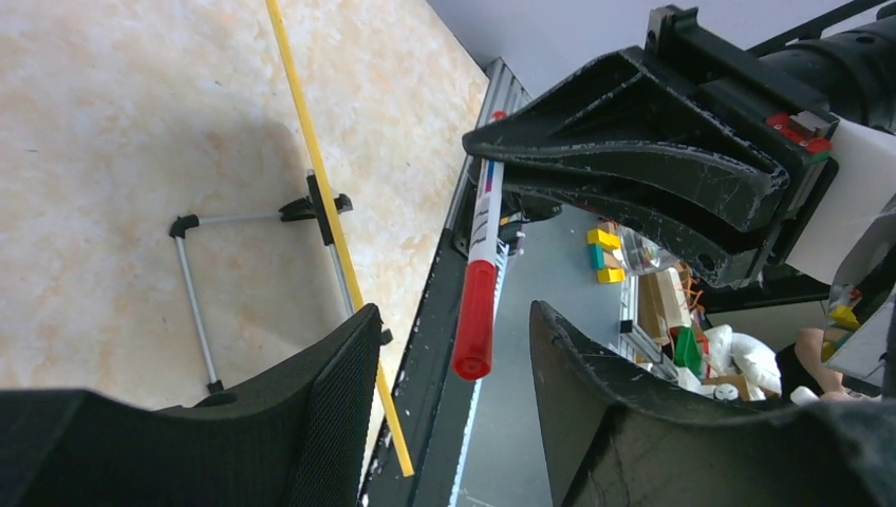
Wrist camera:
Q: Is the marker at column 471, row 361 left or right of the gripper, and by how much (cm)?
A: 0.5 cm right.
